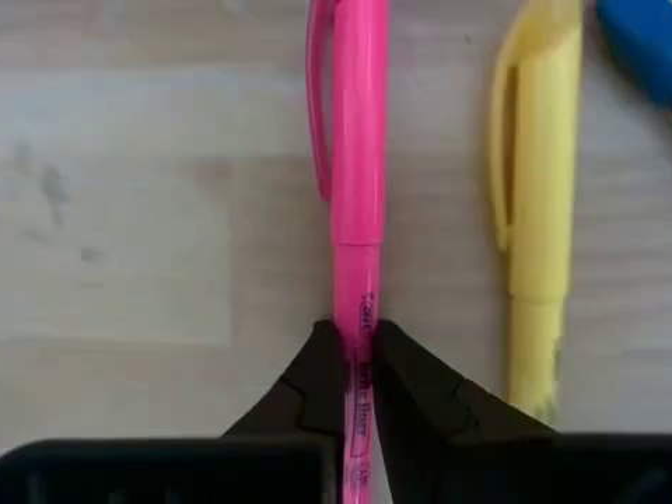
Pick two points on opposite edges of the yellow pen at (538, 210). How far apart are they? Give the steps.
True span ≈ 1.5 cm
Edges: (490, 208), (572, 212)
Span in pixels = √((572 − 490)² + (212 − 208)²) = 82 px
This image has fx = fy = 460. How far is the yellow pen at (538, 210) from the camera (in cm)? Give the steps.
Distance from the camera = focal length × true span / span in pixels = 460 × 1.5 / 82 = 8.4 cm
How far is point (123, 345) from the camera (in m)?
0.111
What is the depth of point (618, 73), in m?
0.087
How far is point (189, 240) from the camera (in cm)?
10.5
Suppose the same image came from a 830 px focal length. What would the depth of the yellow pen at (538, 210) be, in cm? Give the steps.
Distance from the camera = focal length × true span / span in pixels = 830 × 1.5 / 82 = 15.2 cm
